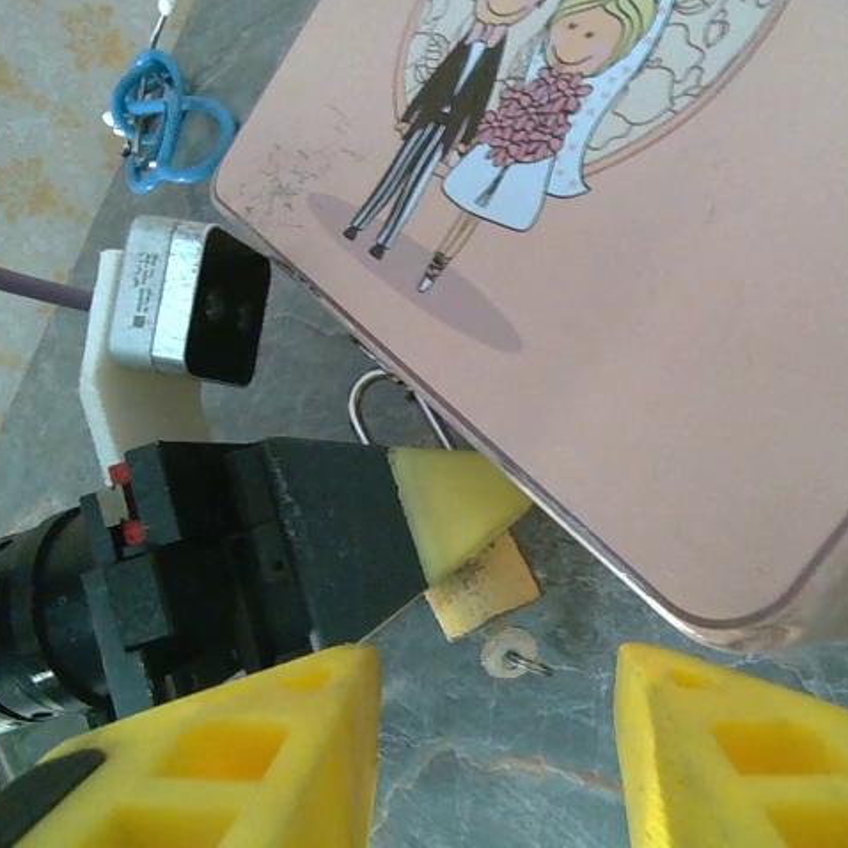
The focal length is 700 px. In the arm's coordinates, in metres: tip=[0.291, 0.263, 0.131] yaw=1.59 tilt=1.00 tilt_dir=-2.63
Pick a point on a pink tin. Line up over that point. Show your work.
Pink tin: pixel (721, 298)
Where the gripper would land: (605, 681)
Gap right in the image ≈ 0.029 m
Gap up in the image ≈ 0.062 m
Image right, in the arm's axes = (cos(yaw), sin(yaw)) = (cos(1.59), sin(1.59)) = (-0.019, 1.000)
Image up, in the arm's axes = (-sin(yaw), cos(yaw)) = (-1.000, -0.019)
Move = gap right × image right + gap up × image up = 0.029 × (-0.019, 1.000) + 0.062 × (-1.000, -0.019) = (-0.063, 0.028) m
New position = tip + move = (0.291, 0.263) + (-0.063, 0.028) = (0.228, 0.291) m
Distance to move = √((-0.063)² + 0.028²) = 0.069 m
Lined up before moving (within 0.02 m)? 0.069 ≥ 0.02, so no
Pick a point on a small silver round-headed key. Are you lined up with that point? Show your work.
Small silver round-headed key: pixel (513, 657)
Where the gripper would land: (605, 681)
Gap right in the image ≈ -0.073 m
Gap up in the image ≈ 0.009 m
Image right, in the arm's axes = (cos(yaw), sin(yaw)) = (cos(1.59), sin(1.59)) = (-0.019, 1.000)
Image up, in the arm's axes = (-sin(yaw), cos(yaw)) = (-1.000, -0.019)
Move = gap right × image right + gap up × image up = -0.073 × (-0.019, 1.000) + 0.009 × (-1.000, -0.019) = (-0.008, -0.073) m
New position = tip + move = (0.291, 0.263) + (-0.008, -0.073) = (0.283, 0.190) m
Distance to move = √((-0.008)² + (-0.073)²) = 0.073 m
Lined up (within 0.02 m)? 0.073 ≥ 0.02, so no
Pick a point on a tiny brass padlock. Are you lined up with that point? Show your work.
Tiny brass padlock: pixel (490, 588)
Where the gripper would land: (605, 681)
Gap right in the image ≈ -0.057 m
Gap up in the image ≈ 0.026 m
Image right, in the arm's axes = (cos(yaw), sin(yaw)) = (cos(1.59), sin(1.59)) = (-0.019, 1.000)
Image up, in the arm's axes = (-sin(yaw), cos(yaw)) = (-1.000, -0.019)
Move = gap right × image right + gap up × image up = -0.057 × (-0.019, 1.000) + 0.026 × (-1.000, -0.019) = (-0.025, -0.057) m
New position = tip + move = (0.291, 0.263) + (-0.025, -0.057) = (0.266, 0.206) m
Distance to move = √((-0.025)² + (-0.057)²) = 0.062 m
Lined up (within 0.02 m)? 0.062 ≥ 0.02, so no
